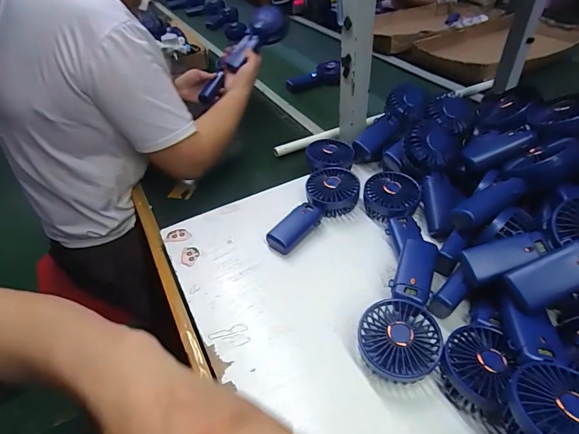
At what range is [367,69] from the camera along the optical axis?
62.9 cm

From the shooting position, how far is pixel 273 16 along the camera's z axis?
0.849m

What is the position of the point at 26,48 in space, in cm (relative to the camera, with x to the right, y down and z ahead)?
(-39.6, -25.3, 55.5)

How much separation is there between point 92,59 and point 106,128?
0.113 metres

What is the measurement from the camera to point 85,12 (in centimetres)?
53.3

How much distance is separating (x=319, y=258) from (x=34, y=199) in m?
0.548

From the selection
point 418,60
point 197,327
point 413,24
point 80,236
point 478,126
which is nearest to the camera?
point 197,327

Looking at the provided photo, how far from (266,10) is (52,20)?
0.494 metres

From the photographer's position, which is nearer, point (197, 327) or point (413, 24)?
point (197, 327)

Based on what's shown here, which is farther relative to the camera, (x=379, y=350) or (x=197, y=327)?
(x=197, y=327)

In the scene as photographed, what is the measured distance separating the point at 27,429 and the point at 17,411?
0.064 meters

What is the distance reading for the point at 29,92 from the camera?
57.9cm

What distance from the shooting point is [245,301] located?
1.597ft

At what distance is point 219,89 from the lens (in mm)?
953

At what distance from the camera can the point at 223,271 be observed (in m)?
0.532

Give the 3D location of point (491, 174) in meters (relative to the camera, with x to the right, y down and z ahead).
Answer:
(0.289, -0.061, 0.528)

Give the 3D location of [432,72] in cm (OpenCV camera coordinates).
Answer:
(42.9, -43.3, 110.7)

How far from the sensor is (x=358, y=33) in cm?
59.4

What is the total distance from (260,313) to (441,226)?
11.50 inches

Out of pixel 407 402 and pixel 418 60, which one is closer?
pixel 407 402

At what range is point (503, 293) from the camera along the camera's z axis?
0.419 metres

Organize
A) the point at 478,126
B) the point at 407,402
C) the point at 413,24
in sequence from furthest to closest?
the point at 413,24
the point at 478,126
the point at 407,402

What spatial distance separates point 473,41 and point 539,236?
1.281 metres
